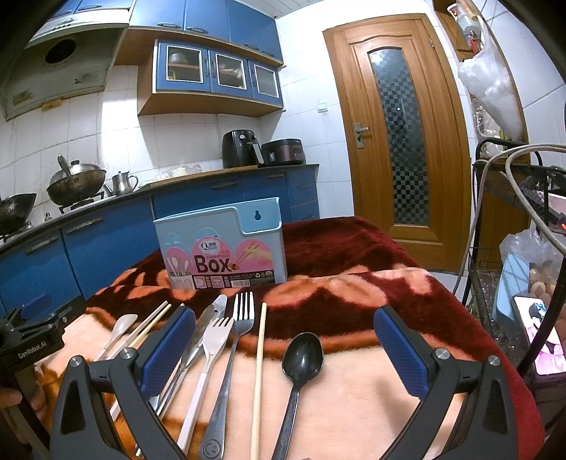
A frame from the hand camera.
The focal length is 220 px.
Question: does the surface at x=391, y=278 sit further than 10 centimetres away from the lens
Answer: yes

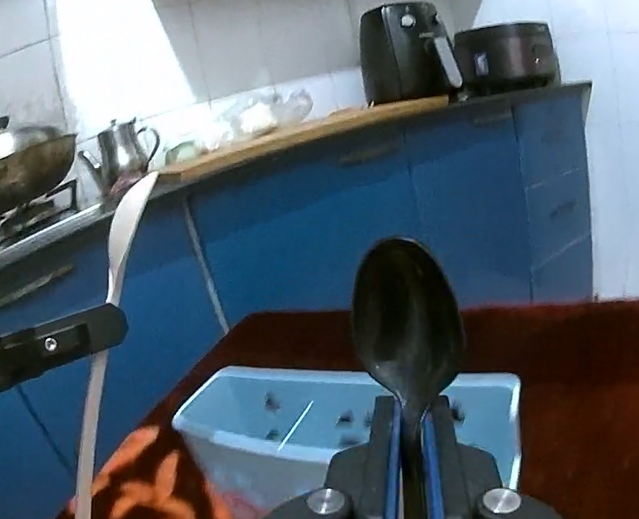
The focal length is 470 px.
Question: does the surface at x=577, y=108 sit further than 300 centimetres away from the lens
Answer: no

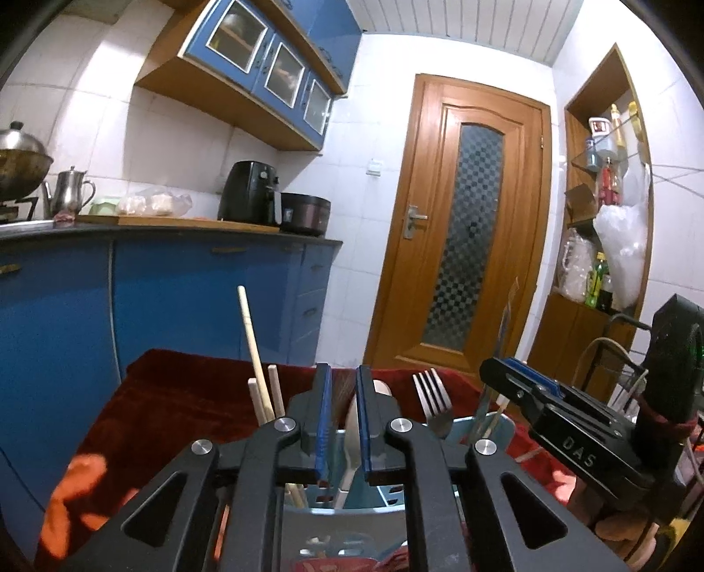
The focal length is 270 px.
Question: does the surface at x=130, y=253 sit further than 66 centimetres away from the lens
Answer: no

